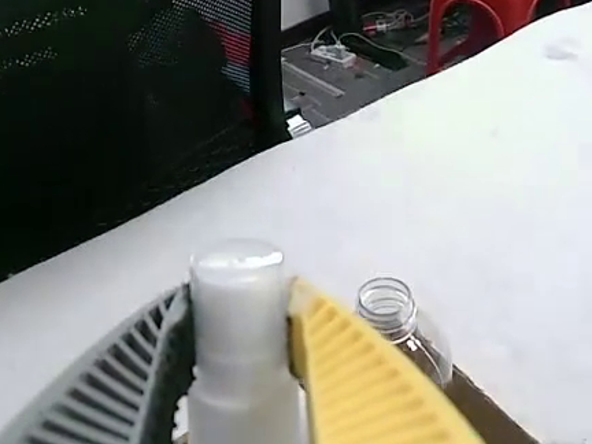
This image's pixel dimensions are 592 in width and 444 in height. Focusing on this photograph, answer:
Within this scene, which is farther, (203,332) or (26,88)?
(26,88)

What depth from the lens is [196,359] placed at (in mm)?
126

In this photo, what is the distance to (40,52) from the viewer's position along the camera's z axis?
1.544ft

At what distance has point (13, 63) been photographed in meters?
0.466

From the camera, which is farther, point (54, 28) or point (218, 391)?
point (54, 28)

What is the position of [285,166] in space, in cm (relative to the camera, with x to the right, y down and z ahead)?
(-0.8, -4.4, 48.6)

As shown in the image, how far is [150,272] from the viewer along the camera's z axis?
41.4cm

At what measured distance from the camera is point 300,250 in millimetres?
408

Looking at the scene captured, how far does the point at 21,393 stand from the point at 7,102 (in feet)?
0.830

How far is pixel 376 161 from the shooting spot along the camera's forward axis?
47.1 centimetres

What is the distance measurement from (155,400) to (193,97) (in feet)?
1.775

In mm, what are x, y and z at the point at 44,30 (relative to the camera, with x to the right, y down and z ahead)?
(-193, -147, 457)

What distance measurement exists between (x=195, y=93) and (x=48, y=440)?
549mm

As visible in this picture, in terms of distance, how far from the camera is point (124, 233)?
452 millimetres

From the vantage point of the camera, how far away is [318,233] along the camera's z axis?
419 millimetres

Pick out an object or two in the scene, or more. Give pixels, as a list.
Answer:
- black mesh chair (85, 62)

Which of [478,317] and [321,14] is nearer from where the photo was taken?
[478,317]

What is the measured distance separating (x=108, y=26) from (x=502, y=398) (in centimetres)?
39.1
